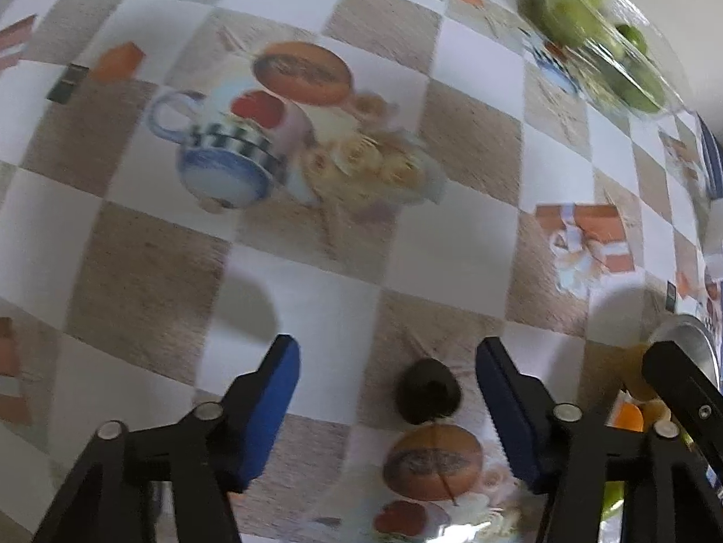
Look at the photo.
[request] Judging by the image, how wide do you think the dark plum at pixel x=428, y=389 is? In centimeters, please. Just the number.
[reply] 2.6
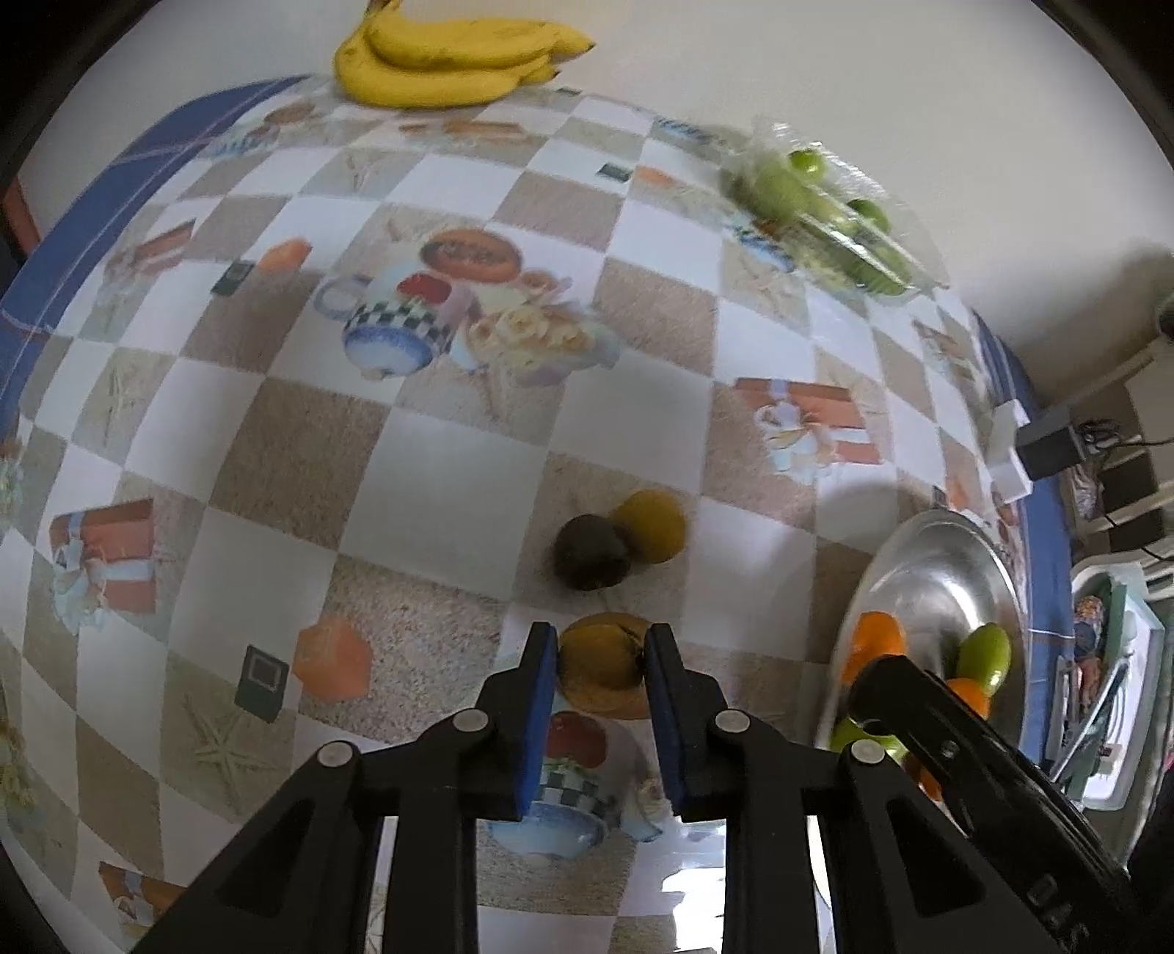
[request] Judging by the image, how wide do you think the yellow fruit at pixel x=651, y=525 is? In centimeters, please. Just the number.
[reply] 2.4
